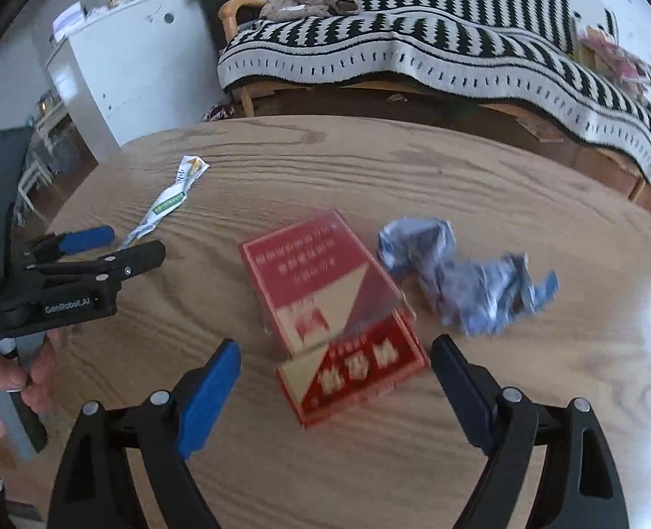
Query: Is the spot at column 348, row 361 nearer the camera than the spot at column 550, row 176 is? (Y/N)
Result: Y
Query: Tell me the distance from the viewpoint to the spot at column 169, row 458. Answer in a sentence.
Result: The spot at column 169, row 458 is at a depth of 46 mm.
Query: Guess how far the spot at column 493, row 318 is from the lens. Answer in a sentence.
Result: Seen from the camera, the spot at column 493, row 318 lies at a depth of 94 mm.
